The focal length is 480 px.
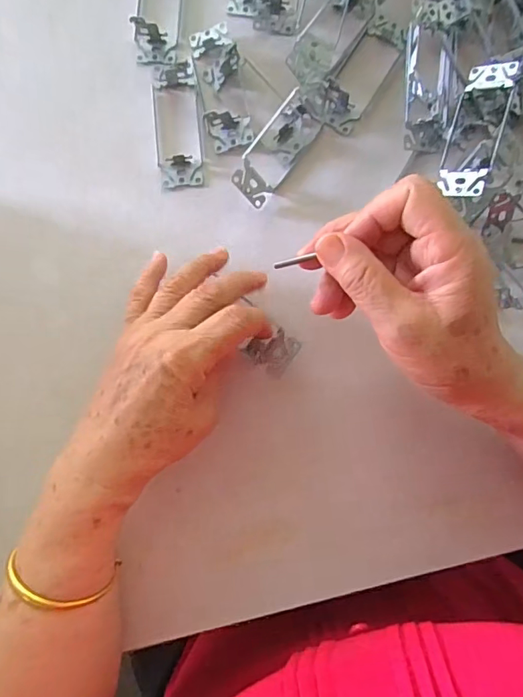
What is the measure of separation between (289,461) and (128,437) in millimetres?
123

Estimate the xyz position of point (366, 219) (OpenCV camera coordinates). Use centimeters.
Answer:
(5.7, -7.0, 25.9)

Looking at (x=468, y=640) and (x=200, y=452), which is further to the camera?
(x=200, y=452)

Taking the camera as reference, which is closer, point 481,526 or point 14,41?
point 481,526

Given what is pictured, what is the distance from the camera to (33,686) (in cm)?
27.5

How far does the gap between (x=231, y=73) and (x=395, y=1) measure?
14.5 cm

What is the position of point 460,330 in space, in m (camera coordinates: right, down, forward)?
(0.104, -0.010, 0.248)

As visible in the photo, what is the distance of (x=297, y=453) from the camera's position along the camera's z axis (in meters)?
0.346

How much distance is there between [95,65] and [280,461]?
0.358 m

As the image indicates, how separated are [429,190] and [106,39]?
320 mm

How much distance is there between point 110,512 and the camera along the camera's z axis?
284 mm

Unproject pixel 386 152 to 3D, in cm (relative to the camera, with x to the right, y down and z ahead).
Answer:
(9.9, -15.4, 37.4)

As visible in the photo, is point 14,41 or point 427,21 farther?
point 14,41

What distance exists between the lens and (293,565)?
0.344m

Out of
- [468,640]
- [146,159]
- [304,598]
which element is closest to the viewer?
[468,640]

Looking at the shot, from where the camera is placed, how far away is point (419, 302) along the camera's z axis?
0.825ft

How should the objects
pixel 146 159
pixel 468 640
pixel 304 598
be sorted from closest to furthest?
1. pixel 468 640
2. pixel 304 598
3. pixel 146 159

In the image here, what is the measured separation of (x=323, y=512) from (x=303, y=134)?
289 mm

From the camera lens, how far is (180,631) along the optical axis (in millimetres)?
340

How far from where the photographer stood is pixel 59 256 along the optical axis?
37.1 cm

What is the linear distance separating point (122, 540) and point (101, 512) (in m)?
0.072

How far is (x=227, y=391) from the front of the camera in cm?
35.1

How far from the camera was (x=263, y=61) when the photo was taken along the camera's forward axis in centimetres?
38.3
